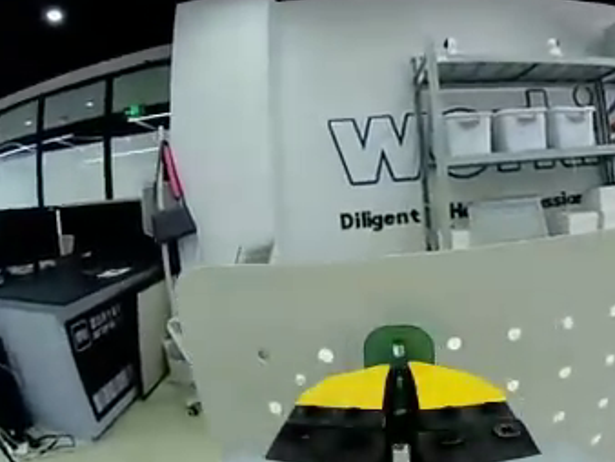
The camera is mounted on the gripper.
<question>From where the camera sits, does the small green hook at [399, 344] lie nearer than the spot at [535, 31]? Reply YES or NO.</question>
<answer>YES</answer>
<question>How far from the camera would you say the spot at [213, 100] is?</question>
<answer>237.5 centimetres</answer>
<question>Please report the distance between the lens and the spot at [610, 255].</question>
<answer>12.7 centimetres</answer>
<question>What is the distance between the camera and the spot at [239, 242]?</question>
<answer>244.9 centimetres</answer>
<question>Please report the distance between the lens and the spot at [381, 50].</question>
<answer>243.0 centimetres</answer>
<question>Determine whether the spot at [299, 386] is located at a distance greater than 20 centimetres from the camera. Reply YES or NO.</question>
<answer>NO</answer>
